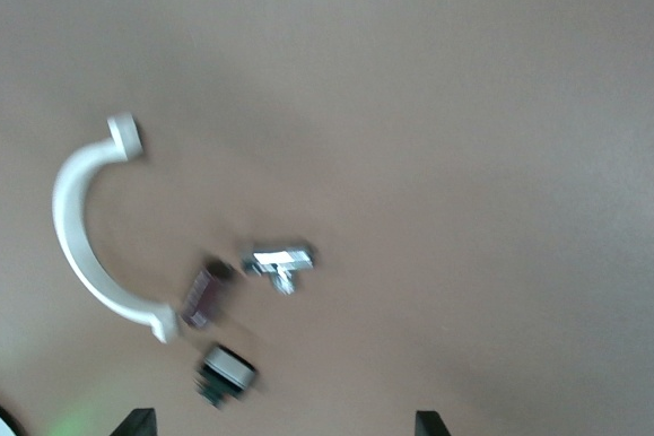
Which lateral side of the dark cylinder at (202, 296), as seen in the photo, are the fingertips on?
Answer:
right
Is the claw hovering to the right of the white curved clip at (72, 230)?
Answer:
Yes
Take the dark cylinder at (202, 296) as the reference point: in the frame, is the white curved clip at (72, 230) up or down from it?
Answer:
up
